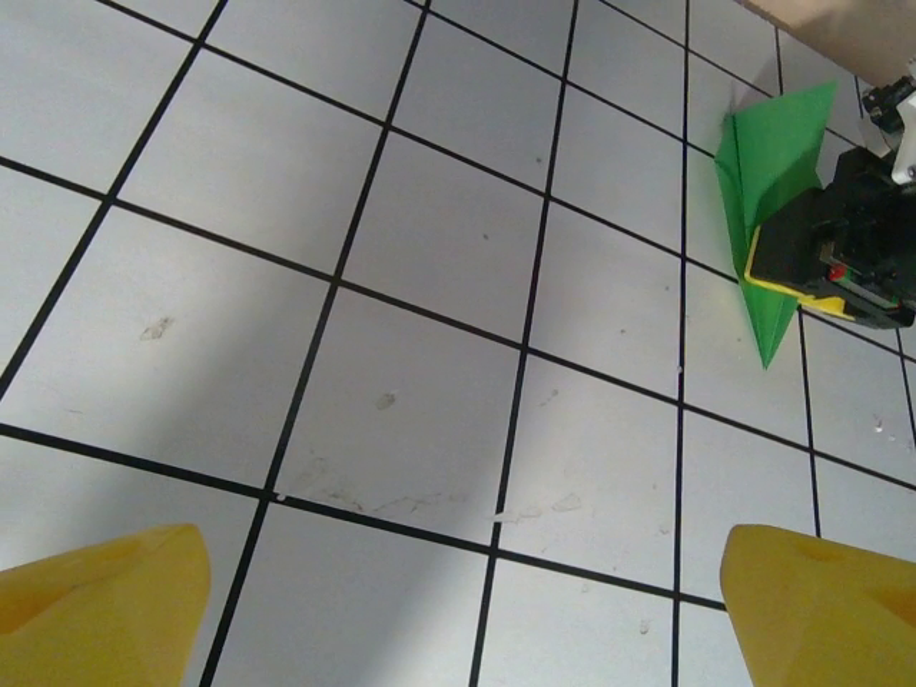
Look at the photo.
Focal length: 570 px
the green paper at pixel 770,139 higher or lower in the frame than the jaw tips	higher
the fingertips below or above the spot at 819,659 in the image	above
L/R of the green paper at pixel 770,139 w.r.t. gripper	right
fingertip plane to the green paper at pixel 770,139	340 mm
